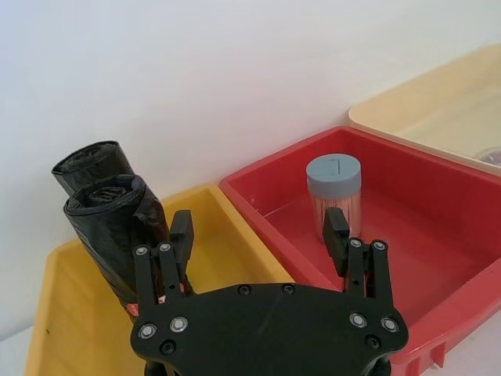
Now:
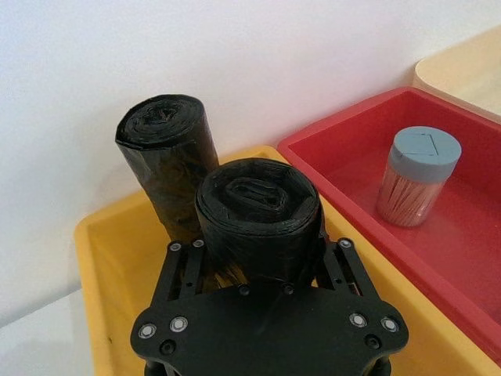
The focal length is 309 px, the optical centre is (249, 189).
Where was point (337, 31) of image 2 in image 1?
[259, 88]
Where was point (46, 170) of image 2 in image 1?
[25, 206]
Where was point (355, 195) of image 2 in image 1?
[298, 222]
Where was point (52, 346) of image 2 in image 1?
[22, 360]
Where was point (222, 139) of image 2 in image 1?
[170, 179]
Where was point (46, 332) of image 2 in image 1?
[20, 349]
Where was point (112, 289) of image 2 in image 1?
[71, 303]
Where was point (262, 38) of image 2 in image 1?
[189, 99]
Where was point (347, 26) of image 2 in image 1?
[268, 84]
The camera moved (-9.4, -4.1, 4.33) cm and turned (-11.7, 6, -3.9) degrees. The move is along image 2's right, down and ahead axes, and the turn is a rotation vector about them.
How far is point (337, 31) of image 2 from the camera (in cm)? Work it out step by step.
In image 1: (259, 88)
Lens distortion: small
Corrected for the turn = (259, 88) rotated by (11.7, -6, 3.9) degrees = (236, 12)
Shift in x = 236 - 337 = -101 px
Pixels from centre = 236 - 249 = -13 px
Depth = (focal length · move right - pixels from centre · move ahead) / shift = (309 · (-9.4) - (-13) · 4.33) / (-101) = (-2904.6 - (-56.29)) / (-101) = -2848.31 / (-101) = 28.2 cm
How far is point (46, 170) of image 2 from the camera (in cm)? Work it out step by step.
In image 1: (25, 206)
Lens distortion: small
Corrected for the turn = (25, 206) rotated by (11.7, -6, 3.9) degrees = (-31, 123)
Shift in x = -31 - 46 = -77 px
Pixels from centre = -31 - 249 = -280 px
Depth = (focal length · move right - pixels from centre · move ahead) / shift = (309 · (-9.4) - (-280) · 4.33) / (-77) = (-2904.6 - (-1212.4)) / (-77) = -1692.2 / (-77) = 22.0 cm
